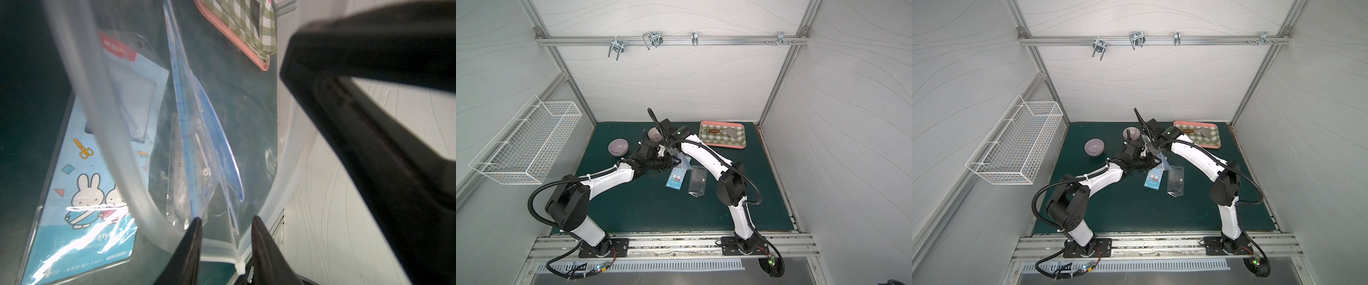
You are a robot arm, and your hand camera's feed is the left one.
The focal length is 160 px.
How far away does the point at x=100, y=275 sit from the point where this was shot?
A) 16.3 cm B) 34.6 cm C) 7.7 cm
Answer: A
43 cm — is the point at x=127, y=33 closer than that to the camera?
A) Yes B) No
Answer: A
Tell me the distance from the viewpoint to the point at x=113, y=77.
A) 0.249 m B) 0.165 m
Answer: B
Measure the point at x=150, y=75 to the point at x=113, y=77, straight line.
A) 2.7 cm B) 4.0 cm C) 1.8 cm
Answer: B
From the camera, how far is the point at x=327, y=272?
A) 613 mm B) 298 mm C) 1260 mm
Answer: A
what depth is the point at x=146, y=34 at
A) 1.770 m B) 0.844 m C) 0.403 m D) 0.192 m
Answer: D
